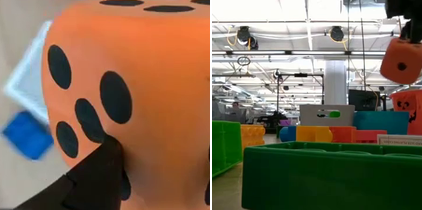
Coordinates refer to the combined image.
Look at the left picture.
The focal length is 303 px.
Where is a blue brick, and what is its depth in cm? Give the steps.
Pixel: (26, 133)
Edges: (11, 120), (46, 151)
Apparent span = √((46 − 11)² + (151 − 120)²) = 47 px
Actual span ≈ 4.9 cm
Depth = focal length × actual span ÷ apparent span = 303 × 4.9 ÷ 47 = 31.6 cm
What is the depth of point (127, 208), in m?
0.104
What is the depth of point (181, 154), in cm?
9.0
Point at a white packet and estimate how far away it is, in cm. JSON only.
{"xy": [29, 81], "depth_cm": 31.4}
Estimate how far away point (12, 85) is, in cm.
31.7
